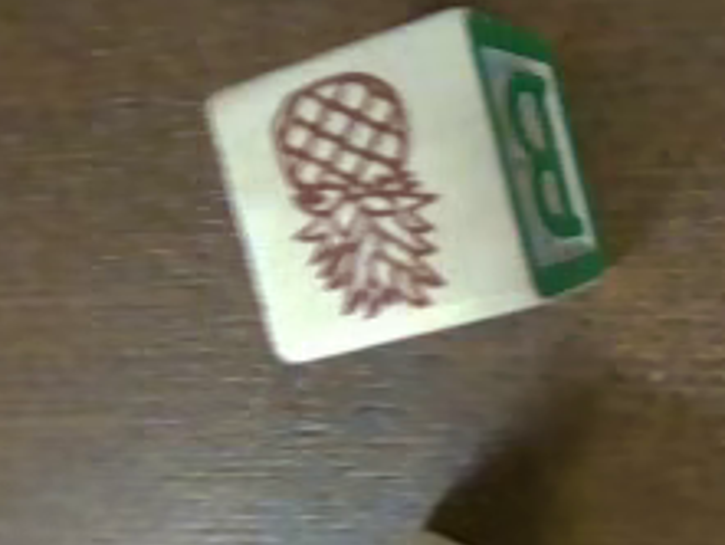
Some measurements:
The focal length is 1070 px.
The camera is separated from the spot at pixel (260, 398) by 15.4 cm.
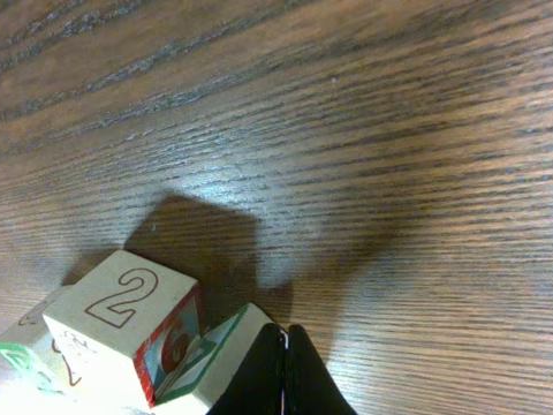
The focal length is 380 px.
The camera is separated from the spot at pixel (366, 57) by 6.0 cm.
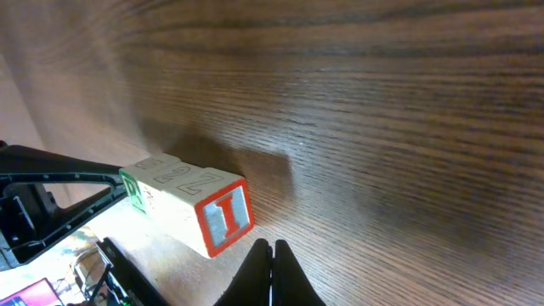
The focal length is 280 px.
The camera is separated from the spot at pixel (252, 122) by 11.7 cm.
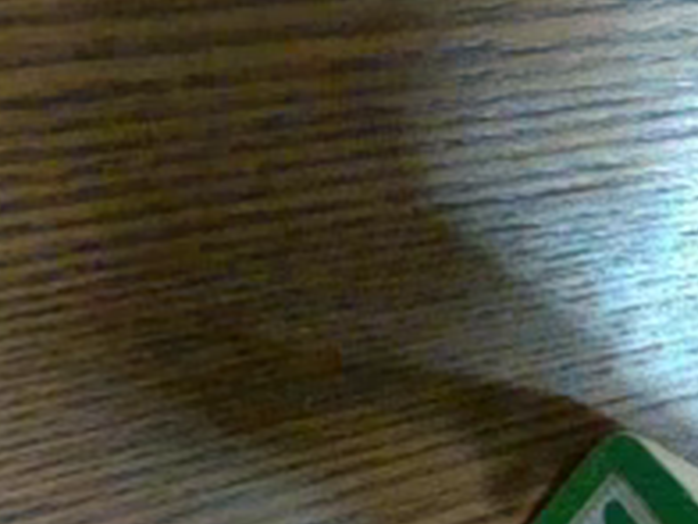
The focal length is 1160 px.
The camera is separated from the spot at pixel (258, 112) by 8.5 cm.
